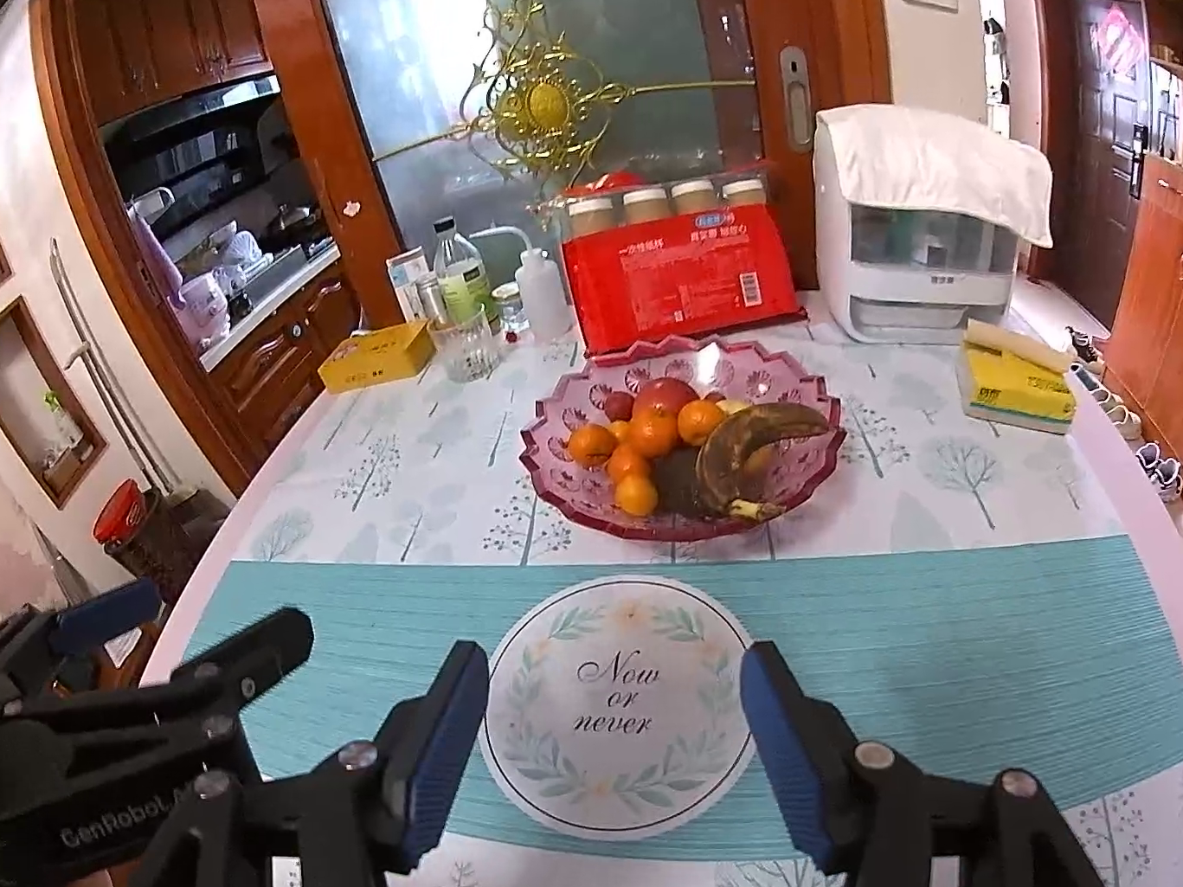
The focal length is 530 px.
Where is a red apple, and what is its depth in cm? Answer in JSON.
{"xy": [666, 395], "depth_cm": 47.1}
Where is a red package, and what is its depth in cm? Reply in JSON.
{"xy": [686, 274], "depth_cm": 59.6}
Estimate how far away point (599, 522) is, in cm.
37.5
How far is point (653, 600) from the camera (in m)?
0.404
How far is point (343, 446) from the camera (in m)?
0.646
